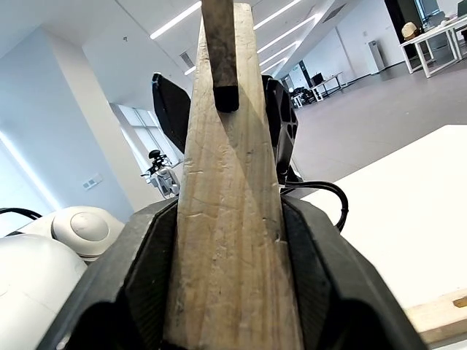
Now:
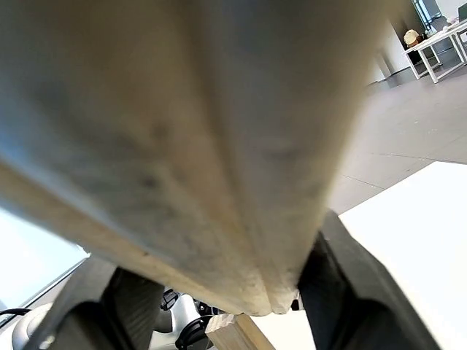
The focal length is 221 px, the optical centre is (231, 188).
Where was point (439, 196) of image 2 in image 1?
[449, 153]
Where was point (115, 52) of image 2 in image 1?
out of view
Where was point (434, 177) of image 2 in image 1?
[442, 139]
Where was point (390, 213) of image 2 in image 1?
[399, 170]
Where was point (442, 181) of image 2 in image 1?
[450, 141]
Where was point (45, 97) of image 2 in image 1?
out of view
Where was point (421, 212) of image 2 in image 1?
[431, 166]
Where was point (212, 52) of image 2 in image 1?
out of view
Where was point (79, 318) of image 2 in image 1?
on the gripper
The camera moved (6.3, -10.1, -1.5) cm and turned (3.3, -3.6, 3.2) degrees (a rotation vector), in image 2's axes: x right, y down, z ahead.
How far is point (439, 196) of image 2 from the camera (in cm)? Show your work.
Same point in image 1: (449, 153)
Lens distortion: small
With the camera's turn undone = (449, 153) rotated by (-3.3, 3.6, -3.2) degrees = (474, 151)
Shift in y = 151 - 196 = -45 px
Pixels from centre = 151 - 188 = -37 px
Depth = (focal length * move down - pixels from centre * move ahead) / shift = (221 * (-10.1) - (-37) * (-1.5)) / (-45) = (-2232.1 - 55.5) / (-45) = -2287.6 / (-45) = 50.8 cm
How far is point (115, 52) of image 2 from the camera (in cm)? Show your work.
Same point in image 1: out of view, so can't triangulate
Depth by eye ≈ 3.0 cm
